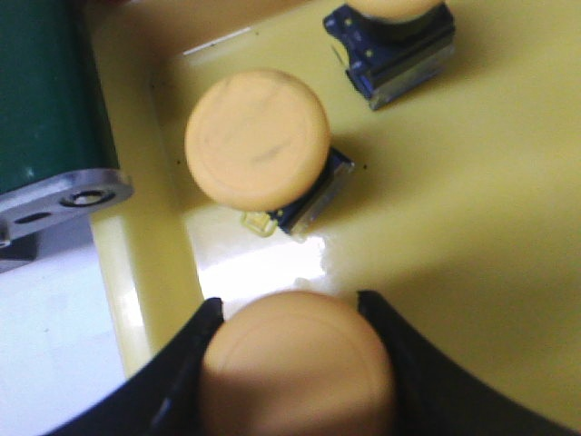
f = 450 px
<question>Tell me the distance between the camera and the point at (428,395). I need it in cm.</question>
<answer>7.0 cm</answer>
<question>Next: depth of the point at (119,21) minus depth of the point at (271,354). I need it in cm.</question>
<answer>10.1 cm</answer>
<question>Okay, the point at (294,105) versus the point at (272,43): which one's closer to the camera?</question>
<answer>the point at (294,105)</answer>
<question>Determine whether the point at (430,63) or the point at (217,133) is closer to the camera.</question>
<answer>the point at (217,133)</answer>
